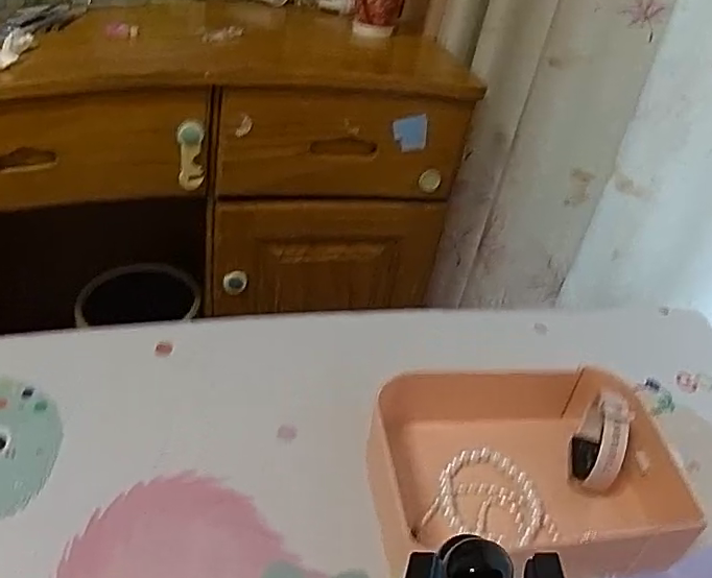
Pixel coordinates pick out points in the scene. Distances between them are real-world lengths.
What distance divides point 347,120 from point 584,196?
12.23 inches

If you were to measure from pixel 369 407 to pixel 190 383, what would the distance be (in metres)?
0.120

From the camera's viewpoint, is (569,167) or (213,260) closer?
(569,167)

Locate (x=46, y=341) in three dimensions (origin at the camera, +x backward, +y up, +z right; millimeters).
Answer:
(-427, -28, -225)

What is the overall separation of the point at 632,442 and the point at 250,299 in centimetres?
65.8

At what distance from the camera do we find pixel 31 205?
0.765m

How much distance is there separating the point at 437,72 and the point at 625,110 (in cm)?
28.8

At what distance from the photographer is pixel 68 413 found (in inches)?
14.89

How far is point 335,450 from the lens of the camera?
0.383m

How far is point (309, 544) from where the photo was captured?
326 mm

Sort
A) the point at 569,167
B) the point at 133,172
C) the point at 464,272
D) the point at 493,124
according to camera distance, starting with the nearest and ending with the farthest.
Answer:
the point at 569,167 < the point at 133,172 < the point at 493,124 < the point at 464,272

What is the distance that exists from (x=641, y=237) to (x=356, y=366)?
319mm

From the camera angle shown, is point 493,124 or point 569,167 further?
point 493,124

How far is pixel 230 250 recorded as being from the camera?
2.905 ft

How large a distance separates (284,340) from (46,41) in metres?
0.670

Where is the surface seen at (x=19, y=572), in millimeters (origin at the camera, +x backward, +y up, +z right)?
(-285, -137, -187)

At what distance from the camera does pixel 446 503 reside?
35.2cm

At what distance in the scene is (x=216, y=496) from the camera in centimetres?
34.4

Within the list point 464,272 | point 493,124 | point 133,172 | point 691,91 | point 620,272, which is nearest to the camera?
point 691,91

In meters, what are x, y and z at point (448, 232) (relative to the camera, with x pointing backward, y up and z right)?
(-0.973, 0.088, 0.138)

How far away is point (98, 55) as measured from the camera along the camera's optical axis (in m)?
0.757

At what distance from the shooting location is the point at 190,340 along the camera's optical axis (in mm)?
446

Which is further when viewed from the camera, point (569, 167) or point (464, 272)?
point (464, 272)
